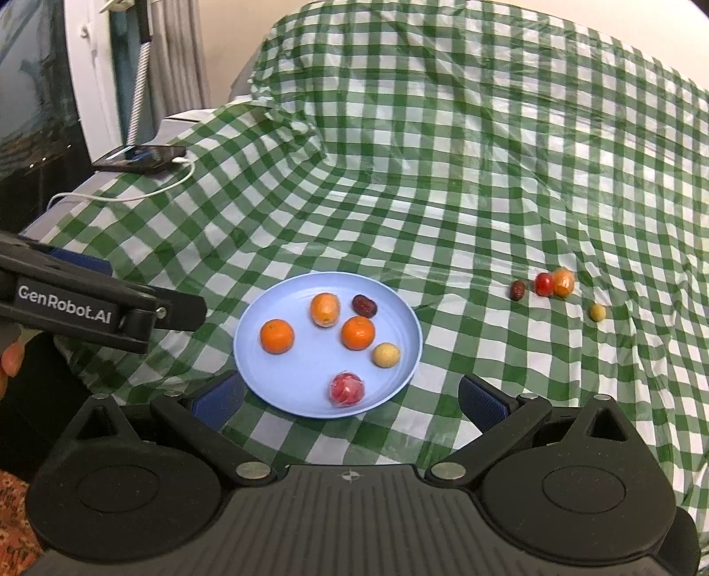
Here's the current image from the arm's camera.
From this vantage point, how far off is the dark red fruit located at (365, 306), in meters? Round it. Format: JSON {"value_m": 0.39}
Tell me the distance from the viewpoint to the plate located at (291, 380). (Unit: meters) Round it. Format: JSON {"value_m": 0.33}
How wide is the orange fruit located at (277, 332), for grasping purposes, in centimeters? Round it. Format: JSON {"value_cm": 4}
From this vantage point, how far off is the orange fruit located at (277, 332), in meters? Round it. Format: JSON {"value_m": 0.34}
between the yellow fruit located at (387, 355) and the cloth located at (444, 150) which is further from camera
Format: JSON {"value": "cloth"}
